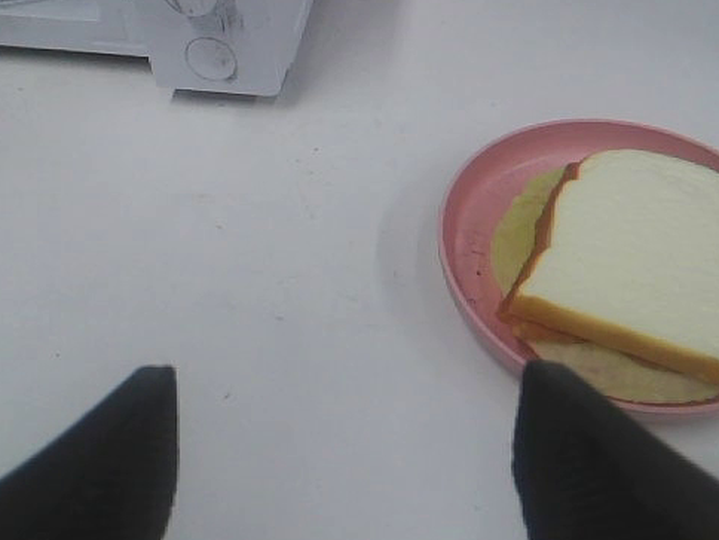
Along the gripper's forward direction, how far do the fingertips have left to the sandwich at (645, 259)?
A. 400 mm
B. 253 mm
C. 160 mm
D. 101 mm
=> B. 253 mm
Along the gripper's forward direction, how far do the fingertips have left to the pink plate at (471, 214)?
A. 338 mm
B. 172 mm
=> A. 338 mm
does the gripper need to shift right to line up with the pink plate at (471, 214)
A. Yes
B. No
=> A. Yes
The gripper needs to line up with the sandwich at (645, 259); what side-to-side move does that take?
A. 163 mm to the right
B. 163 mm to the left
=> A. 163 mm to the right
